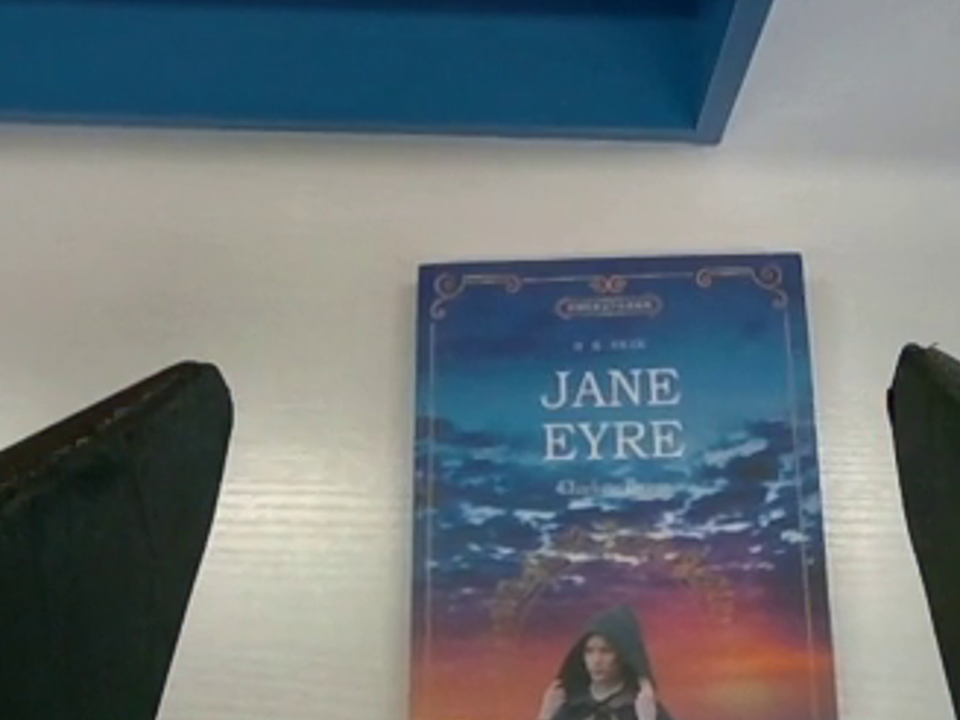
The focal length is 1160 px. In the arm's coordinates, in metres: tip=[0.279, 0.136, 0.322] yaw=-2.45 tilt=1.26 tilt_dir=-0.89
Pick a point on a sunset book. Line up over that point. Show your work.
Sunset book: at (621, 642)
Where the gripper would land: (561, 584)
Error right in the image ≈ 0.020 m
Error up in the image ≈ -0.019 m
Image right, in the arm's axes = (cos(yaw), sin(yaw)) = (cos(-2.45), sin(-2.45)) = (-0.770, -0.638)
Image up, in the arm's axes = (-sin(yaw), cos(yaw)) = (0.638, -0.770)
Move = error right · image right + error up · image up = 0.020 · (-0.770, -0.638) + (-0.019) · (0.638, -0.770) = (-0.028, 0.002) m
Goal = tip + move = (0.279, 0.136) + (-0.028, 0.002) = (0.251, 0.138) m
Length of the move = √((-0.028)² + 0.002²) = 0.028 m
Lined up to begin with (within 0.02 m)? 0.028 ≥ 0.02, so no
